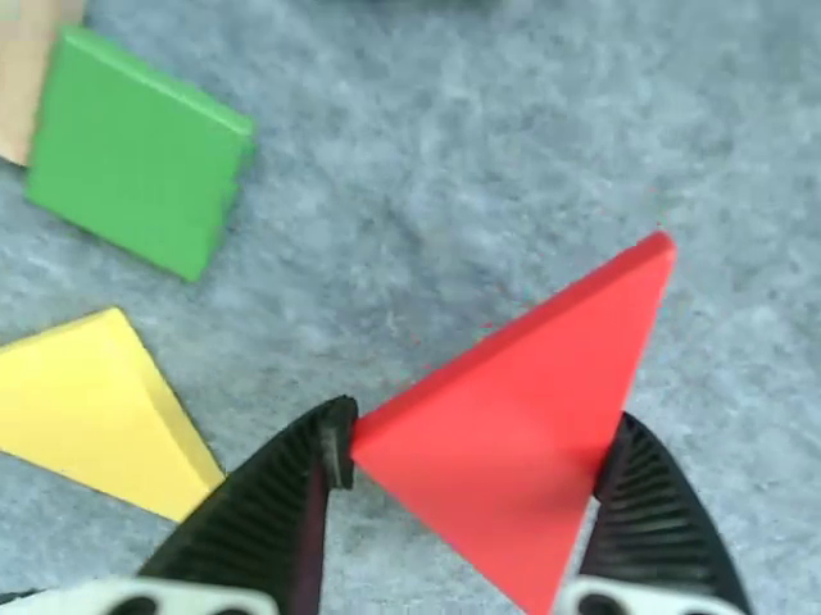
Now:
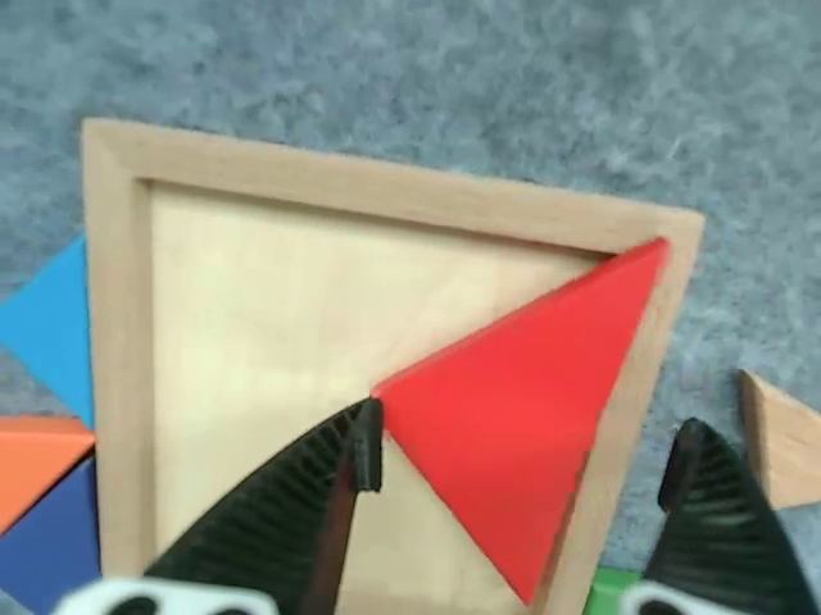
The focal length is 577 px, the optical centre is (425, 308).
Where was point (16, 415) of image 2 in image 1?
out of view
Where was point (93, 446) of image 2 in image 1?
out of view
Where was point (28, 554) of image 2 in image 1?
out of view
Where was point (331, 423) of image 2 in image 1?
on the gripper
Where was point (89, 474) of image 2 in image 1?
out of view
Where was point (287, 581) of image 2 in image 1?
on the gripper
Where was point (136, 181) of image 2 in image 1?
out of view
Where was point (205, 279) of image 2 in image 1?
out of view
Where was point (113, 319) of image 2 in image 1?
out of view
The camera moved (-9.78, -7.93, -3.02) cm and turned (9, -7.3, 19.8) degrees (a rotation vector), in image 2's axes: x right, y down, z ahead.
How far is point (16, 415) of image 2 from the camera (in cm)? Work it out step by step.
Match in image 1: out of view, so can't triangulate
Depth ≈ 14.2 cm
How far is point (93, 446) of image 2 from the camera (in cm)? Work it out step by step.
Match in image 1: out of view, so can't triangulate
Depth ≈ 13.9 cm
